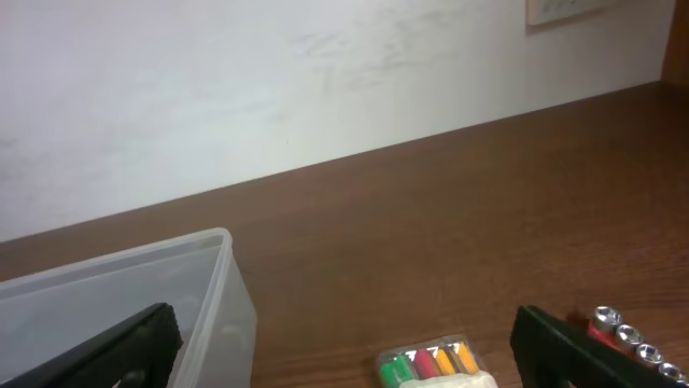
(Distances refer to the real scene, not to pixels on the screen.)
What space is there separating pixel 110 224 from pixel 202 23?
15.28 inches

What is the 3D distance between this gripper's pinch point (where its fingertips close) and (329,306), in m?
0.249

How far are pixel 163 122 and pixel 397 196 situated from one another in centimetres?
41.0

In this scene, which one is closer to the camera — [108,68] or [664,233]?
[664,233]

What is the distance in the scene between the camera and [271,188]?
0.595 meters

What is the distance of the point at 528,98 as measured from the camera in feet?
2.003

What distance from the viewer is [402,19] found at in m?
0.534

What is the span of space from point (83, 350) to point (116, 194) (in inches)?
26.87

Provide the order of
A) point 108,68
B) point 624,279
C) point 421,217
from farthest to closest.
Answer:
point 108,68 > point 421,217 > point 624,279

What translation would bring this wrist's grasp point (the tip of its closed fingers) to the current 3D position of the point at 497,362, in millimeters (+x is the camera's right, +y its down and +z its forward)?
(112, 87, 153)

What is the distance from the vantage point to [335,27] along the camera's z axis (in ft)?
1.748

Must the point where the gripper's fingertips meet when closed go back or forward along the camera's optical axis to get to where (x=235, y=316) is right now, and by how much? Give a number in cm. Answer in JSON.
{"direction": "forward", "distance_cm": 16.8}

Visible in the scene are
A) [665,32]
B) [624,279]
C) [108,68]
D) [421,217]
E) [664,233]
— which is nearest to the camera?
[624,279]

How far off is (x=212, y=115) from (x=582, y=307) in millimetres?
557

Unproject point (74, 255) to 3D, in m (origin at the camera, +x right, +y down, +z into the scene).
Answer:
(-0.421, 0.100, 0.546)

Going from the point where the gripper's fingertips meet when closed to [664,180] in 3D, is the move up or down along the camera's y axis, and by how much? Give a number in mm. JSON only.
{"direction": "up", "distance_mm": 48}

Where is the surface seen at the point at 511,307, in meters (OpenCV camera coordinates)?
(0.140, 0.094, 0.285)

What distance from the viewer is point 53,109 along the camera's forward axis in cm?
56.1

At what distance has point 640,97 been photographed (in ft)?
1.869

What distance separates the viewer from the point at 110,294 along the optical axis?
0.297 m

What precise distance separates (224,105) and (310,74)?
0.497 feet

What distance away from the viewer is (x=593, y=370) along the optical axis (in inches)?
2.53

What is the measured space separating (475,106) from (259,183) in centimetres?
40.4

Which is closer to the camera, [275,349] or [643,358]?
[643,358]

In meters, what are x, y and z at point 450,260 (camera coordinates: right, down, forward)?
(0.109, 0.068, 0.349)

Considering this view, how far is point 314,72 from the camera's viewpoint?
564mm

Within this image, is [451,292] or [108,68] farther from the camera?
[108,68]
